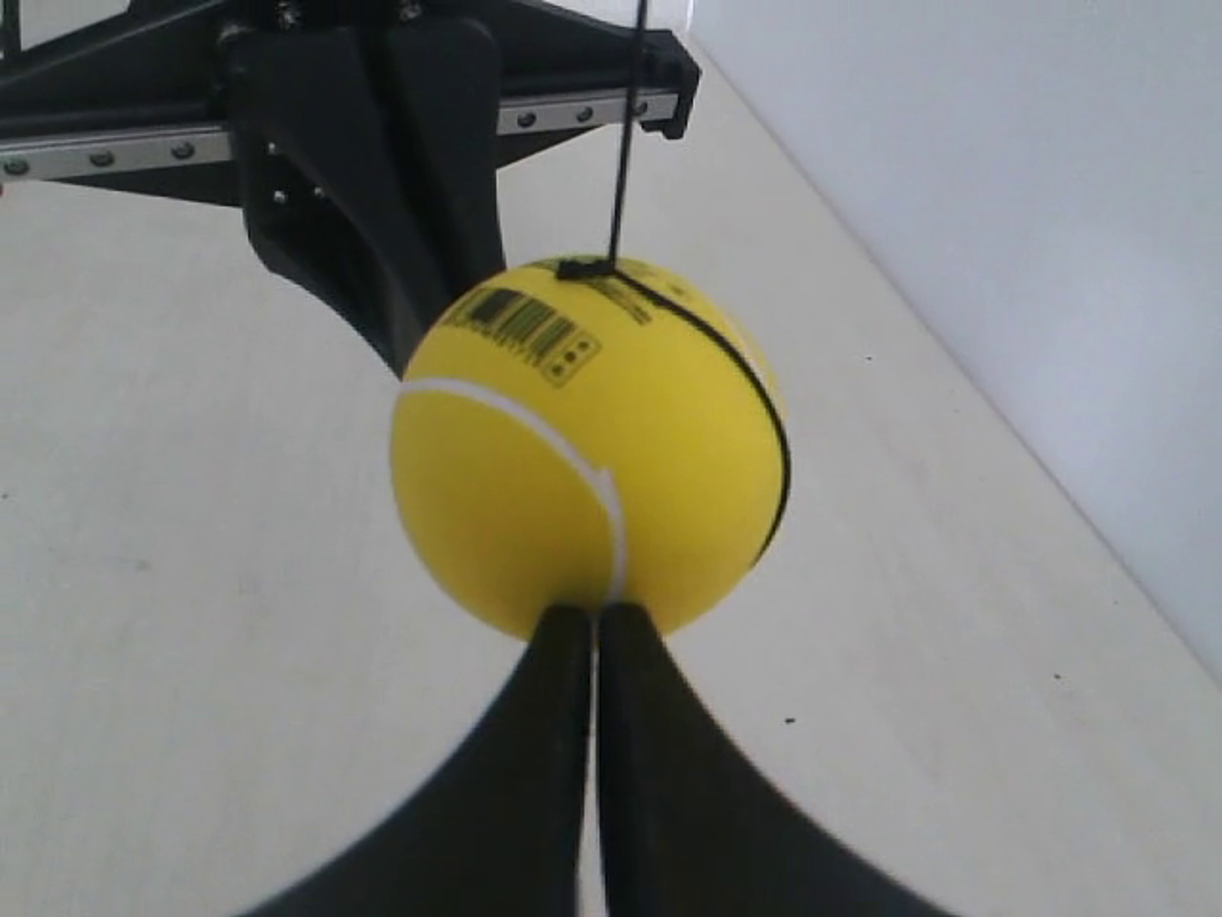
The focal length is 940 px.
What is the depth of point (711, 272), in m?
0.477
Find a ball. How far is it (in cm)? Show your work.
Pixel: (592, 449)
Edge pixels: (584, 278), (594, 611)
Span in pixels = sqrt((594 - 584)^2 + (611 - 278)^2) = 333 px
Real span: about 4.2 cm
Depth = focal length * real span / span in pixels = 940 * 4.2 / 333 = 11.9 cm
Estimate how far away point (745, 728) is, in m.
0.262
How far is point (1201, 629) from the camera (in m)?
0.298
